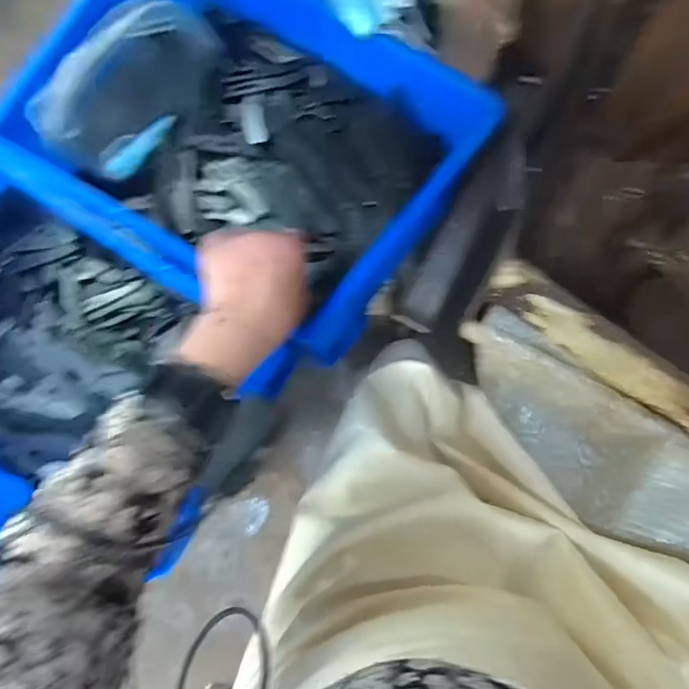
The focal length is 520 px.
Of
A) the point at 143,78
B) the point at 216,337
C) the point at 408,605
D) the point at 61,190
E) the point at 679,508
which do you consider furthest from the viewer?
the point at 143,78

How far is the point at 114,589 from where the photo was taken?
0.977 ft

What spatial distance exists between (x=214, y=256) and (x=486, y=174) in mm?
313

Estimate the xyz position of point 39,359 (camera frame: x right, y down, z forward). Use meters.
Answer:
(-0.325, 0.020, 0.595)

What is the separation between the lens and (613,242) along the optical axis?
541 millimetres

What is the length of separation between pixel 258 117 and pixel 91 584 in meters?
0.50

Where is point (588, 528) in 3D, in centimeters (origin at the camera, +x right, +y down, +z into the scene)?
(25.2, 19.1, 50.2)

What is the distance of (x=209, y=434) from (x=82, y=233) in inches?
13.46

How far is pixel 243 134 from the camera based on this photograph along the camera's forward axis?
60.7 cm

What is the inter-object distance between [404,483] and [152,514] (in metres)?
0.25

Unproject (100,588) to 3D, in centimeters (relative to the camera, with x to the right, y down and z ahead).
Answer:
(-13.1, 13.5, 28.8)

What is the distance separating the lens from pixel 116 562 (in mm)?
297

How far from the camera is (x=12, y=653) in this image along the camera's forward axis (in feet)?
0.74

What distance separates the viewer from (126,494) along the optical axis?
305mm

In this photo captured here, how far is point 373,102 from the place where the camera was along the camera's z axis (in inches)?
23.23

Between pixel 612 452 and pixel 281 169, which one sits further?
pixel 281 169

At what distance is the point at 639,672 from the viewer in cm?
41.3

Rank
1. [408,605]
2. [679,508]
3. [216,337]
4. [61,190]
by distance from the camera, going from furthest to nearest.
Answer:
[61,190] → [679,508] → [408,605] → [216,337]

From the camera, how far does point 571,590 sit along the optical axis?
460 millimetres

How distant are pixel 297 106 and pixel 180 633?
3.786 feet

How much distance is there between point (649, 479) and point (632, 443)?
38 millimetres

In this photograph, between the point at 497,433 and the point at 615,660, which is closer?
the point at 615,660
